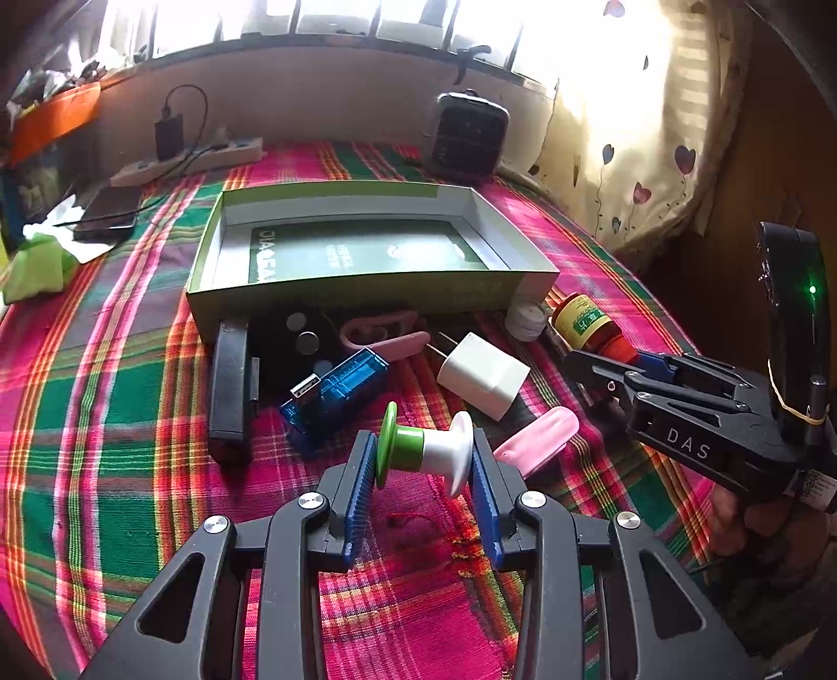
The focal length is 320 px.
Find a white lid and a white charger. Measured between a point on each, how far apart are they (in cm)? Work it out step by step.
White lid: pixel (526, 319), depth ~ 20.2 cm
White charger: pixel (484, 374), depth ~ 15.8 cm
Difference in the image plane ~ 5.0 cm
Depth difference = 20.2 - 15.8 = 4.4 cm
Straight-line distance = sqrt(difference in the image plane**2 + depth difference**2) = sqrt(5.0**2 + 4.4**2) = 6.7 cm
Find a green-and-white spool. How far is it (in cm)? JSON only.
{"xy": [427, 450], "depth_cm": 11.0}
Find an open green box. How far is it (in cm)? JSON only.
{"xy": [366, 296], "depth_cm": 17.4}
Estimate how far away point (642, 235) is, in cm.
52.3
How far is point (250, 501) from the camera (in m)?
0.111
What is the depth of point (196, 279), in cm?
14.5
